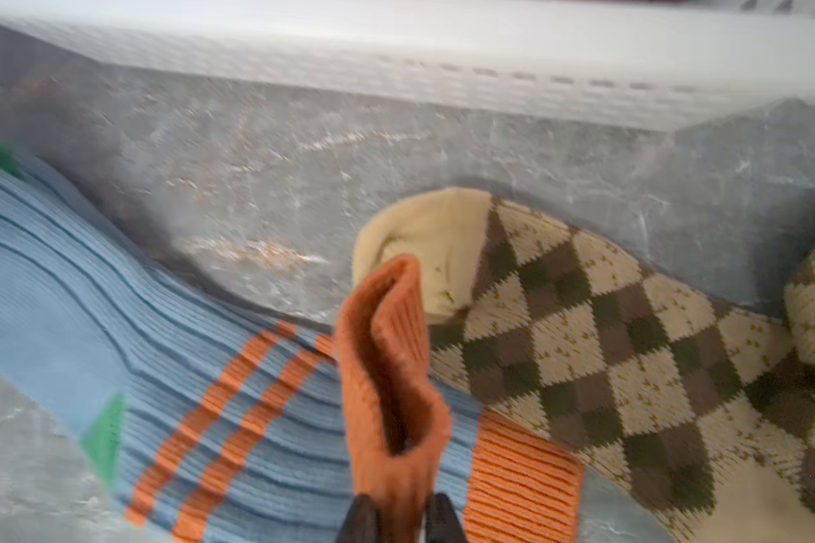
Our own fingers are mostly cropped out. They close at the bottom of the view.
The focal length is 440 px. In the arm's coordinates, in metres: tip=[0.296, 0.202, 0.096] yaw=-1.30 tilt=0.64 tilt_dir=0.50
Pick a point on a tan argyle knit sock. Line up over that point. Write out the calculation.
Tan argyle knit sock: at (768, 434)
Going straight down, the gripper lands at: (398, 524)
Gap right in the picture ≈ 0.115 m
Gap up in the picture ≈ 0.008 m
Picture right, in the arm's axes = (cos(yaw), sin(yaw)) = (cos(-1.30), sin(-1.30)) = (0.267, -0.964)
Picture up, in the arm's axes = (-sin(yaw), cos(yaw)) = (0.964, 0.267)
Move = gap right × picture right + gap up × picture up = 0.115 × (0.267, -0.964) + 0.008 × (0.964, 0.267) = (0.038, -0.109) m
Goal = tip + move = (0.296, 0.202) + (0.038, -0.109) = (0.334, 0.093) m
Distance to move = √(0.038² + (-0.109)²) = 0.115 m
Lined up to begin with (within 0.02 m)? 0.115 ≥ 0.02, so no
